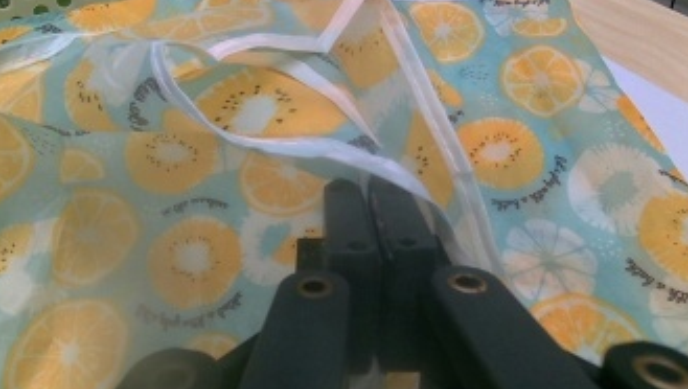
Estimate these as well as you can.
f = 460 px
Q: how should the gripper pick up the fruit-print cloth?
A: Pinch a raised fold or the white trimmed edge gently and lift slowly so it doesn't snag.
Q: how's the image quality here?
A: Soft, slightly hazy and low-res
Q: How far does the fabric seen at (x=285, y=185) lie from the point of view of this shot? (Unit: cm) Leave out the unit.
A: 16.5
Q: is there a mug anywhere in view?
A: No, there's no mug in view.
